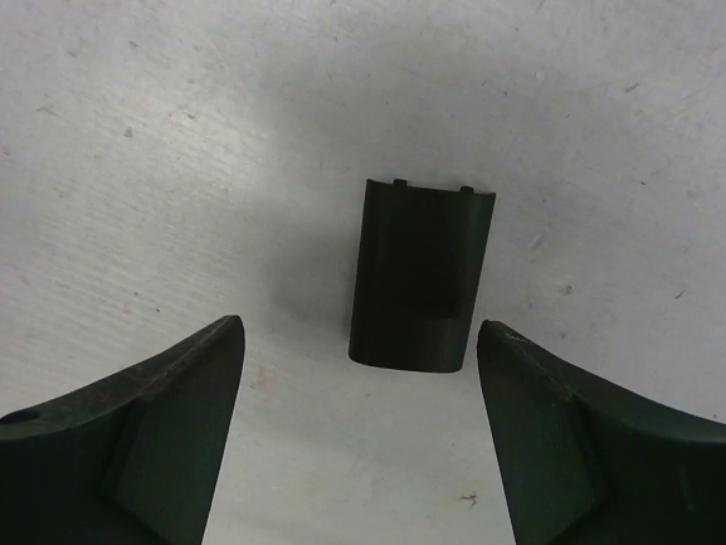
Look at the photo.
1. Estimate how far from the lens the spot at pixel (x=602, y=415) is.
About 7.5 cm.
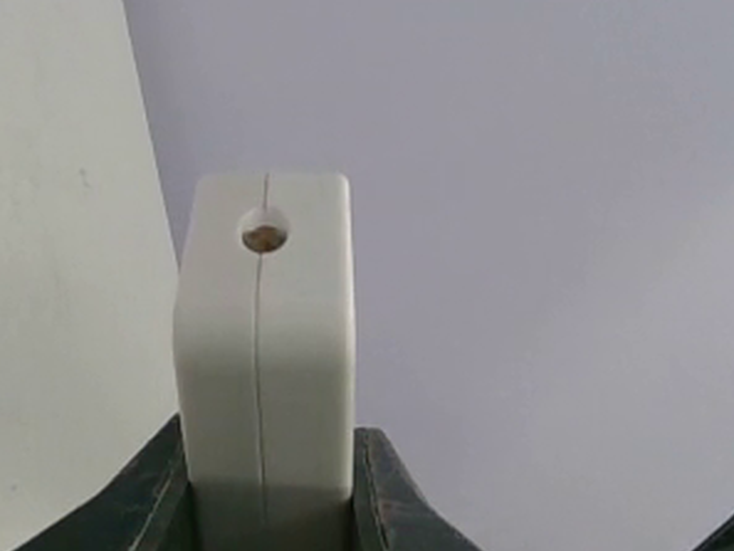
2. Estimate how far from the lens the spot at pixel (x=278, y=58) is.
About 85.2 cm.
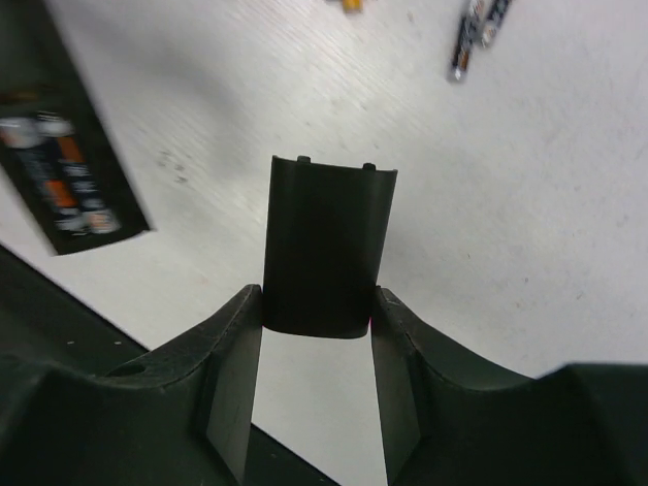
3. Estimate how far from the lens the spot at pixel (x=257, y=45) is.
About 23.2 cm.
